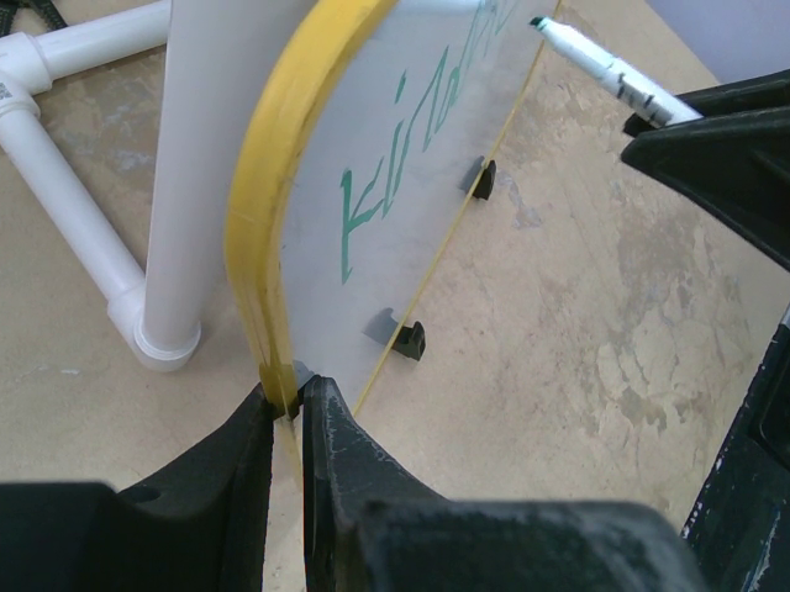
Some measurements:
Tell me whether the jaws would still fall short of the white marker at pixel (x=635, y=89) once pushed 7 inches along their axis. Answer yes or no. Answer: No.
Horizontal alignment with the white marker at pixel (x=635, y=89) requires moving which way, left or right? Answer: Right.
